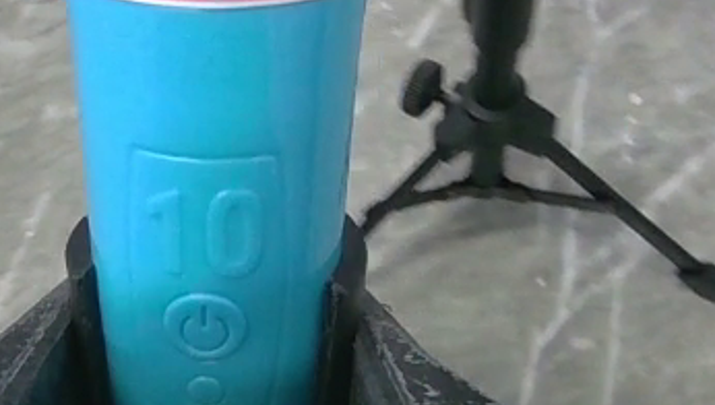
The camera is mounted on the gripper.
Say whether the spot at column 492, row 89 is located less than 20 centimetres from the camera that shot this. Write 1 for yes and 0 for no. 0
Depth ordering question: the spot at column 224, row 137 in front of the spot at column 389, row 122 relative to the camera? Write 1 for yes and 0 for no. 1
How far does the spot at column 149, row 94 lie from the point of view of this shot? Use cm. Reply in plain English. Seen from the camera, the spot at column 149, row 94 lies at a depth of 9.3 centimetres.
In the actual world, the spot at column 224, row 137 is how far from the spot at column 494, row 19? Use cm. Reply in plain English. Measured point to point, the spot at column 224, row 137 and the spot at column 494, row 19 are 17.9 centimetres apart.
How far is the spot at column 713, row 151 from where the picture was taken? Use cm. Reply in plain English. The photo places the spot at column 713, row 151 at a depth of 39.3 centimetres.
